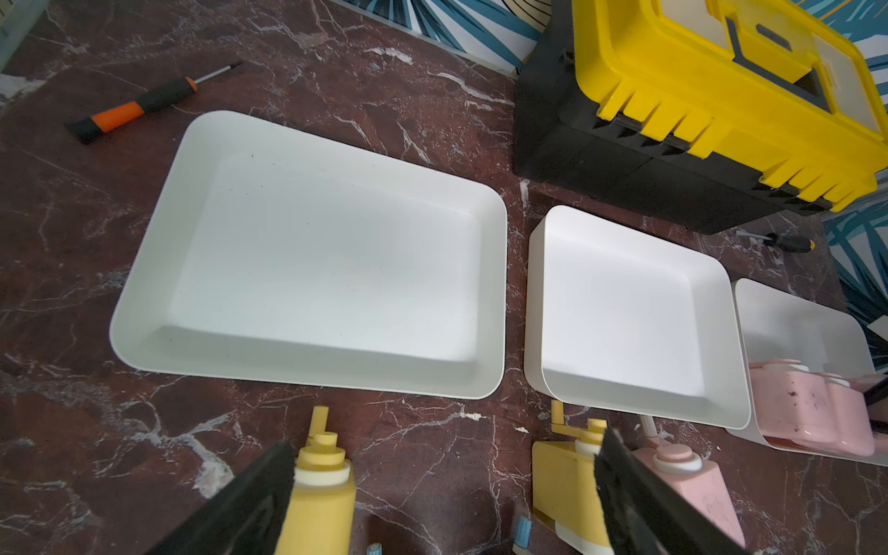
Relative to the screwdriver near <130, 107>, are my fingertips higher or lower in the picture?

Lower.

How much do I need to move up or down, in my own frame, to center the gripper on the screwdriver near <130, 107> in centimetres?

8.9 cm up.

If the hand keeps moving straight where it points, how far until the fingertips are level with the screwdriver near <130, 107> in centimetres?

Approximately 22.0 cm.

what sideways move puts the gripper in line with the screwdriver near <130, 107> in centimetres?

25.3 cm left.

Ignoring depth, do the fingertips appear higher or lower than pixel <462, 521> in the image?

Higher.

